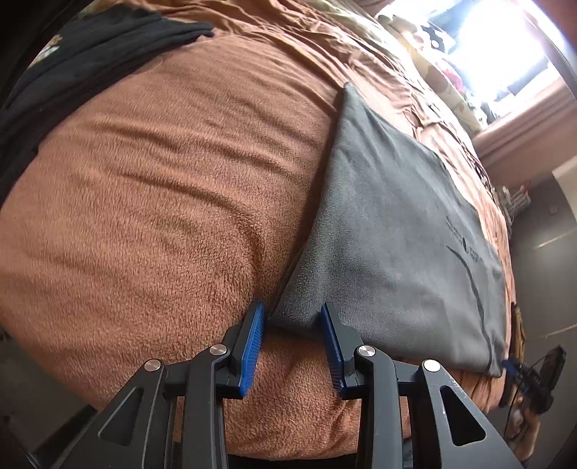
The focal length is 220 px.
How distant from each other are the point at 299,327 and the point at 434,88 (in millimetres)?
1756

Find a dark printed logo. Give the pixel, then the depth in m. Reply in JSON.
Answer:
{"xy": [465, 245], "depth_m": 0.267}

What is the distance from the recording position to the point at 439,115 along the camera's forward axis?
58.2cm

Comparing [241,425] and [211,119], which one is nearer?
[241,425]

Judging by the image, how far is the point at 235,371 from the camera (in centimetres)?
7.0

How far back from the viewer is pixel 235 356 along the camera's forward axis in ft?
0.240

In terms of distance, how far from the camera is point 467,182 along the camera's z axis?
47.5 centimetres

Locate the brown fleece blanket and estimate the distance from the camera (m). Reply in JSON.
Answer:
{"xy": [162, 202], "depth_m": 0.106}

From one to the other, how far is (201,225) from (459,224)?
36.1cm

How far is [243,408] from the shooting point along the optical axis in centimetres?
9.0

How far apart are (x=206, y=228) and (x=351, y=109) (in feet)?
0.731

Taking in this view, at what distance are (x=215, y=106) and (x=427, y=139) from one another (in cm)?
49.2

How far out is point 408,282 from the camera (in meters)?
0.169

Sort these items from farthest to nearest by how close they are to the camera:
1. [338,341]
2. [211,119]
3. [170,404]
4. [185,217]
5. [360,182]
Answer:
[360,182], [211,119], [185,217], [338,341], [170,404]

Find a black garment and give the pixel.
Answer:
(72, 58)

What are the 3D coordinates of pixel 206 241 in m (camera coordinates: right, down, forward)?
(-0.044, -0.005, 0.112)

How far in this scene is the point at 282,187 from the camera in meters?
0.151

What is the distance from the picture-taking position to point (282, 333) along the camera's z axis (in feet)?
0.380

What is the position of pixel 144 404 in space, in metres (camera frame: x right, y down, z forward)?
(-0.045, 0.047, 0.045)

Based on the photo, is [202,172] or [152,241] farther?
[202,172]
